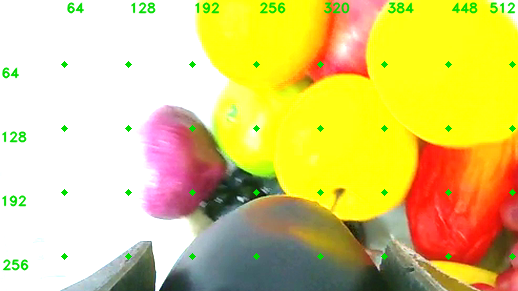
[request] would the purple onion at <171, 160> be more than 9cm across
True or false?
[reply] False
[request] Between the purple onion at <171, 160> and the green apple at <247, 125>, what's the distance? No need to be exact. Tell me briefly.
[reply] The distance is about 5cm.
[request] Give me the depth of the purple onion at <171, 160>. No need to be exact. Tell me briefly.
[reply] Around 27cm.
